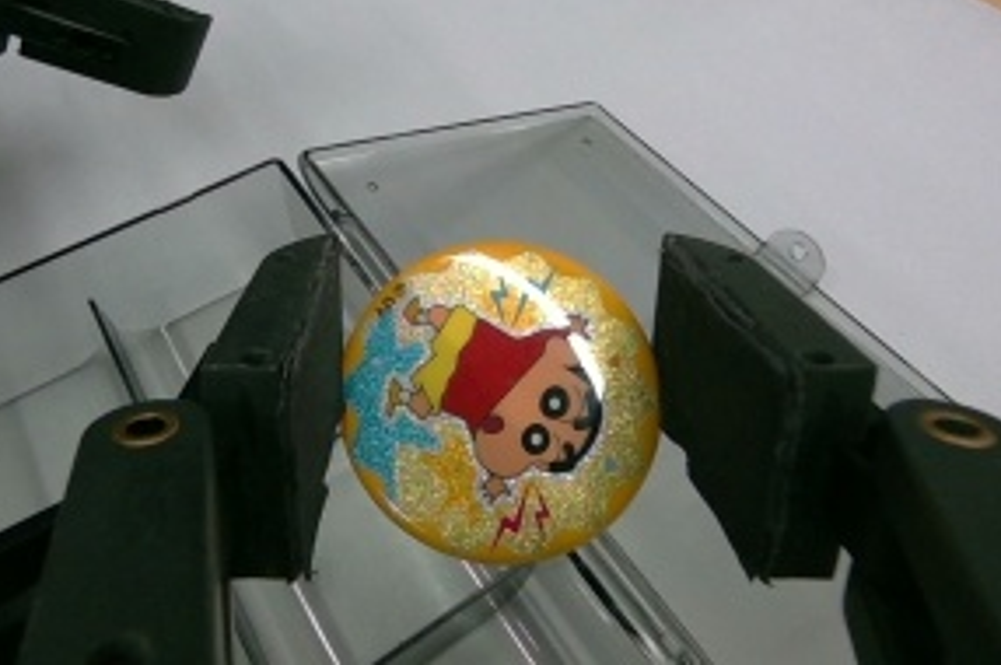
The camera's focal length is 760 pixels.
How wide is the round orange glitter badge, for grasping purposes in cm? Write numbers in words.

four centimetres

